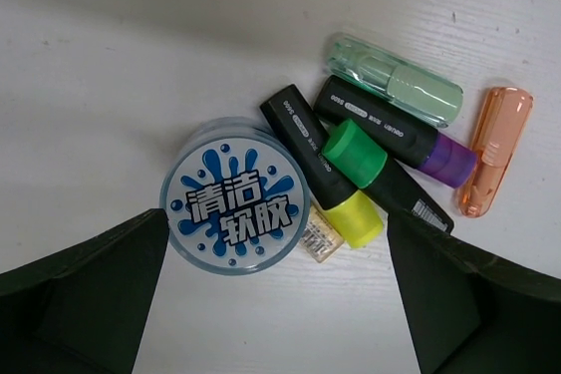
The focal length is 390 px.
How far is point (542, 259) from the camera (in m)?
0.28
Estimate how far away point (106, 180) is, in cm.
22.2
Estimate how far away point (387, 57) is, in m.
0.22
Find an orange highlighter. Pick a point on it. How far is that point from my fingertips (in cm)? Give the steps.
Where the fingertips would meet: at (274, 216), depth ≈ 14.9 cm
Orange highlighter: at (507, 108), depth ≈ 23.5 cm
Forward = object depth - fingertip depth = 23.5 - 14.9 = 8.6 cm
Right of the fingertips ≈ 13.8 cm
Down from the fingertips ≈ -5.6 cm
Straight-line distance = √(forward² + right² + down²) = √(8.6² + 13.8² + (-5.6)²) = 17.2 cm
